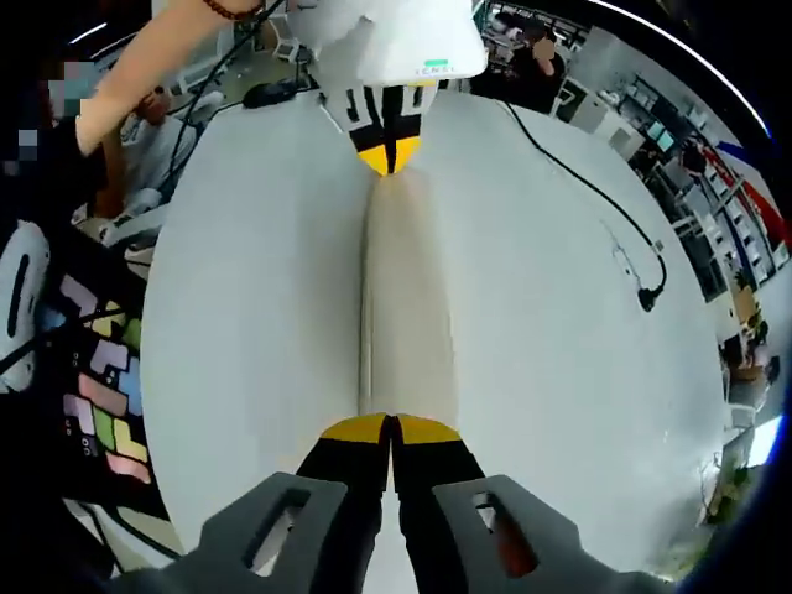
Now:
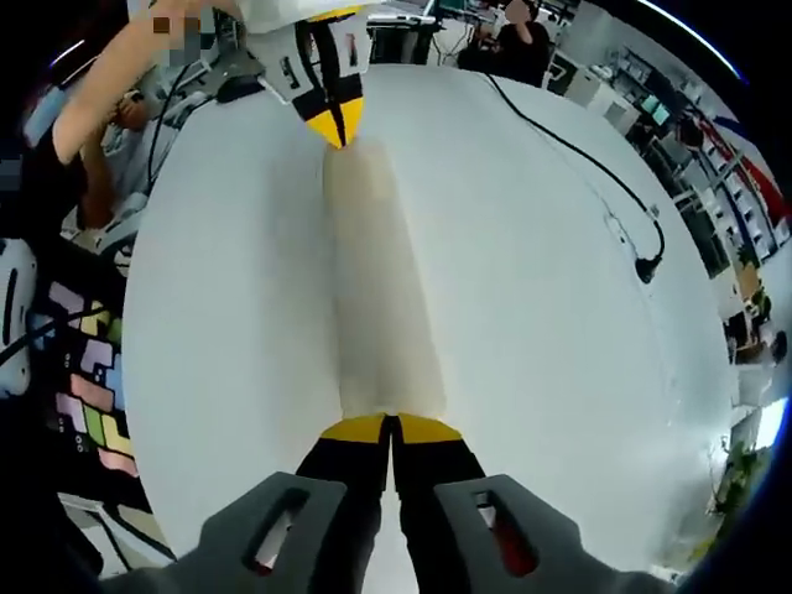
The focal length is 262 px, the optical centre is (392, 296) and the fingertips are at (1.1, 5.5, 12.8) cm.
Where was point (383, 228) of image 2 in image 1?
[423, 257]
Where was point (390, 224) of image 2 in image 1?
[429, 254]
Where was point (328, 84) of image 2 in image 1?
[387, 121]
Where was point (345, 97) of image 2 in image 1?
[402, 134]
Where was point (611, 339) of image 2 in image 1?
[613, 361]
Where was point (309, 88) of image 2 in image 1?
[368, 122]
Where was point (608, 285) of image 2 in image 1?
[611, 311]
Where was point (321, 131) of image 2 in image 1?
[367, 160]
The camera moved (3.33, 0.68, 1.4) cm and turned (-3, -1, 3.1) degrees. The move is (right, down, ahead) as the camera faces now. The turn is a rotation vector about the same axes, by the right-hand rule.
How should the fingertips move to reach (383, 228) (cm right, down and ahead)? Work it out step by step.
In image 1: (423, 257)
Lens distortion: small
Corrected for the turn = (423, 257) rotated by (3, 1, -3.1) degrees = (425, 241)
Disparity in x = 425 − 383 = 42 px
Pixels from centre = 425 − 392 = 33 px
Depth = (focal length × move right − pixels from centre × move ahead) / disparity = (262 × 3.33 − 33 × 1.4) / 42 = (872.46 − 46.2) / 42 = 826.26 / 42 = 19.7 cm
Right of the camera = (x − centre x) × depth / focal length = (383 − 392) × 19.7 / 262 = -0.7 cm
Down from the camera = (y − centre y) × depth / focal length = (228 − 296) × 19.7 / 262 = -5.1 cm
From the fingertips = (right, down, depth) − fingertips = (-0.7, -5.1, 19.7) − (1.1, 5.5, 12.8) = (-1.8, -10.6, 6.9) cm
Would closing now pinch that exact spot? no
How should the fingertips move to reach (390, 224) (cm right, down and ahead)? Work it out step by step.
In image 1: (429, 254)
Lens distortion: small
Corrected for the turn = (429, 254) rotated by (3, 1, -3.1) degrees = (431, 238)
Disparity in x = 431 − 390 = 41 px
Pixels from centre = 431 − 392 = 39 px
Depth = (focal length × move right − pixels from centre × move ahead) / disparity = (262 × 3.33 − 39 × 1.4) / 41 = (872.46 − 54.6) / 41 = 817.86 / 41 = 19.9 cm
Right of the camera = (x − centre x) × depth / focal length = (390 − 392) × 19.9 / 262 = -0.2 cm
Down from the camera = (y − centre y) × depth / focal length = (224 − 296) × 19.9 / 262 = -5.5 cm
From the fingertips = (right, down, depth) − fingertips = (-0.2, -5.5, 19.9) − (1.1, 5.5, 12.8) = (-1.3, -11.0, 7.1) cm
Would closing now pinch that exact spot? no
